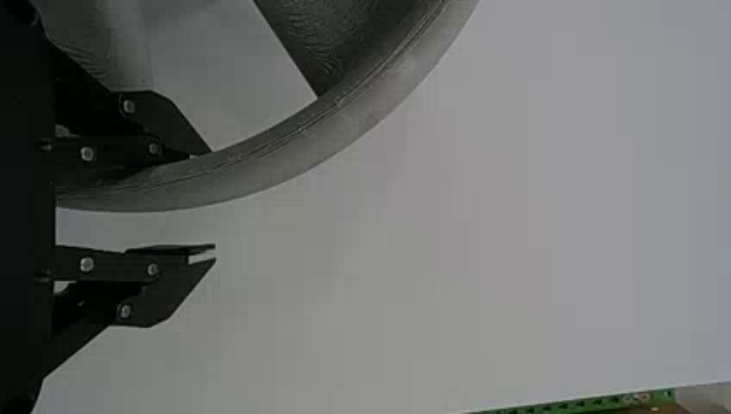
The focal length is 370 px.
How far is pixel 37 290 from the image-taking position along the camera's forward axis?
7.3cm

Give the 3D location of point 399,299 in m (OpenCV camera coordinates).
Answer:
(0.019, 0.053, 0.223)

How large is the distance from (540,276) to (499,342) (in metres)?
0.05

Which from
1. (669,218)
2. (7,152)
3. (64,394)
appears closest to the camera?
(7,152)

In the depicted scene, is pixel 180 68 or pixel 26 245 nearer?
pixel 26 245

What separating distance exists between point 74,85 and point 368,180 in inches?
5.76

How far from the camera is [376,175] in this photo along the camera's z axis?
0.22m

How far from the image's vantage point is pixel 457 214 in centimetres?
21.8

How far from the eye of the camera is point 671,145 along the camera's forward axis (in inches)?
8.25

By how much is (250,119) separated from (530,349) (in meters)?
0.21

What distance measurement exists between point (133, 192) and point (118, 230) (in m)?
0.15

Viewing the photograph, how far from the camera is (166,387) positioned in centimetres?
23.3

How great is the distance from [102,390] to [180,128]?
0.704 ft

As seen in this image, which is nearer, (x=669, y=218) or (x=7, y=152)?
(x=7, y=152)

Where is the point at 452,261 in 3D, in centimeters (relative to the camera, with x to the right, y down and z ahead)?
(5.0, 3.0, 22.0)

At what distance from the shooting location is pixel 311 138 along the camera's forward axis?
0.10 m

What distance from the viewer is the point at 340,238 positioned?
8.73 inches

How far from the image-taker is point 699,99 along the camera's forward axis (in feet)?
0.68

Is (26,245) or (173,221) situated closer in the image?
(26,245)

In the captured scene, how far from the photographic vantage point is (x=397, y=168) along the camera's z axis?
21.7cm

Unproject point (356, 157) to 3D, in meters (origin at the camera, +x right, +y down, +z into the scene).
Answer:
(-0.007, -0.031, 0.218)

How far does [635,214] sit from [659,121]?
0.178 feet

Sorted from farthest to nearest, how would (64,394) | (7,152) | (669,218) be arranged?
(64,394), (669,218), (7,152)
